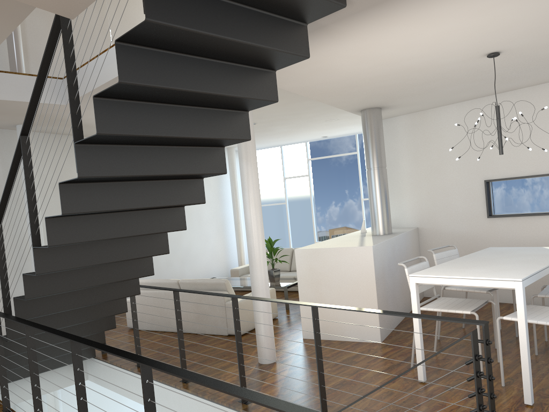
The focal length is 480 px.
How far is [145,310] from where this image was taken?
210 inches

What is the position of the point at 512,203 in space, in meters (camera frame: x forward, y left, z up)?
(5.01, -2.51, 0.16)

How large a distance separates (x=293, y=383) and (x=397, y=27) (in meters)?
2.42

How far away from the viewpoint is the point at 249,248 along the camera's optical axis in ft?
12.6

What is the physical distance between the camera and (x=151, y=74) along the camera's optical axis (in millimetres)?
2021

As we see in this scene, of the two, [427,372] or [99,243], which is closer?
[99,243]

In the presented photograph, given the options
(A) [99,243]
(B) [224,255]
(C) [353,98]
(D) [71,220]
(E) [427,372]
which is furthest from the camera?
(B) [224,255]

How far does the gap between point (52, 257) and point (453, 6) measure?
2.65 m

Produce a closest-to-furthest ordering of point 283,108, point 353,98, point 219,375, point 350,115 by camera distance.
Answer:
1. point 219,375
2. point 353,98
3. point 283,108
4. point 350,115

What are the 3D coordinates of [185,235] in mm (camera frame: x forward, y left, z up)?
(7890, 1473, -287)

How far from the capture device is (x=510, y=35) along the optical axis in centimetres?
301

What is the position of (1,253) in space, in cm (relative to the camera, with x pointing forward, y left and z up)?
(335, 192, -25)

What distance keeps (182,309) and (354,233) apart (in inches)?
86.9

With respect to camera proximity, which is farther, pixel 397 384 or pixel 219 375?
pixel 219 375

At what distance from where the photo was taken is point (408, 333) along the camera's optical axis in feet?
14.1

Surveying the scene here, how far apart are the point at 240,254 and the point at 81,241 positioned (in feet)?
20.0

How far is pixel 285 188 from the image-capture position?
9400mm

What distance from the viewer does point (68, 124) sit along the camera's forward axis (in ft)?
17.7

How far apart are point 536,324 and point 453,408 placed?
1.93 m

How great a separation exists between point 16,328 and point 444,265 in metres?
3.09

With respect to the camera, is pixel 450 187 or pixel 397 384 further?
pixel 450 187

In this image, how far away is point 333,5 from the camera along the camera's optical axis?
2.17 m

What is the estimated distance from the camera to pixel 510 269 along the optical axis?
3014 millimetres
